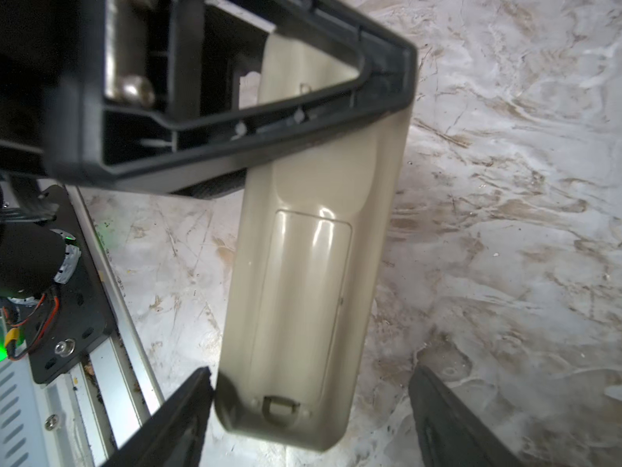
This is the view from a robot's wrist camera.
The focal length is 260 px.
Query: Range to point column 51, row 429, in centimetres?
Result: Maybe 20.6 centimetres.
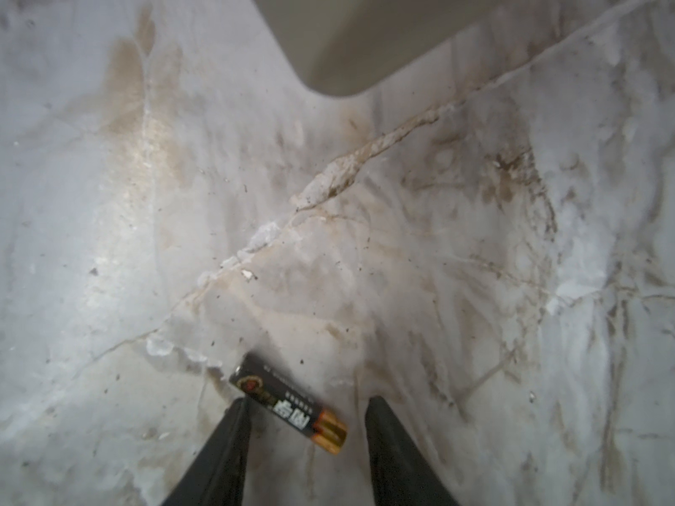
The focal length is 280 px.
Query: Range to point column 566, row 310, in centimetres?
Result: Maybe 13.5 centimetres.
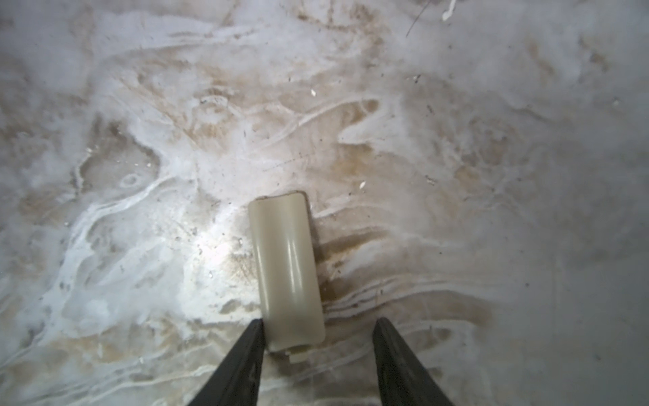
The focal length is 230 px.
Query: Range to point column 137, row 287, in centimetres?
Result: Maybe 10.0 centimetres.
